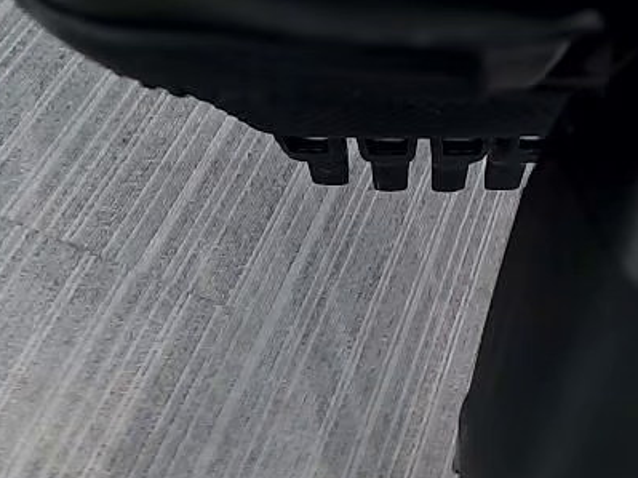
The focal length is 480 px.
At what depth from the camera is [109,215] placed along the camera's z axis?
25.16 inches

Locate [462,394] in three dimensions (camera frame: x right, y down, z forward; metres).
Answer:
(0.188, 0.204, 0.593)

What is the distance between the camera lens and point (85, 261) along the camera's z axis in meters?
0.62

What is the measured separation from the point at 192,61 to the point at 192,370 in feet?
1.89

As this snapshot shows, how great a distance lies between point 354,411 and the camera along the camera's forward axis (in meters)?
0.58

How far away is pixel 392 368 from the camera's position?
1.972 feet

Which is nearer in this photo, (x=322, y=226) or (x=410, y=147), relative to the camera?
(x=410, y=147)

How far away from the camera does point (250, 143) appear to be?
68.6cm

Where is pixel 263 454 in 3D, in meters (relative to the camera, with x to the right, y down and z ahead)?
(-0.063, 0.252, 0.565)

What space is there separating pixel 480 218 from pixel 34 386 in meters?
0.58

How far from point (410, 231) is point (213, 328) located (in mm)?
286

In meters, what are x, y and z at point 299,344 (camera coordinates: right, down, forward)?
(-0.022, 0.133, 0.606)

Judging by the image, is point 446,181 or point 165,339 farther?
point 165,339

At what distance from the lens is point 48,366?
579mm

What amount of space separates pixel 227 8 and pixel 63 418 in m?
0.61

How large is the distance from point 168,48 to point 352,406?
1.899 ft

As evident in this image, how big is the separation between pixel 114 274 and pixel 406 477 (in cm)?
42.6

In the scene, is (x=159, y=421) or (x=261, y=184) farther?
(x=261, y=184)

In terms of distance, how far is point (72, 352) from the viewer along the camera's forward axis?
1.919ft

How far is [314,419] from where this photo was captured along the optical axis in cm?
57.9

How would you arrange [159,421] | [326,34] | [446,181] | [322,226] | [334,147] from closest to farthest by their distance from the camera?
[326,34] < [334,147] < [446,181] < [159,421] < [322,226]

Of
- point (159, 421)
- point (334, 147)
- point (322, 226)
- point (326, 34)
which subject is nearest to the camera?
point (326, 34)

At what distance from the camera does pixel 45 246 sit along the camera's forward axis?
0.62m
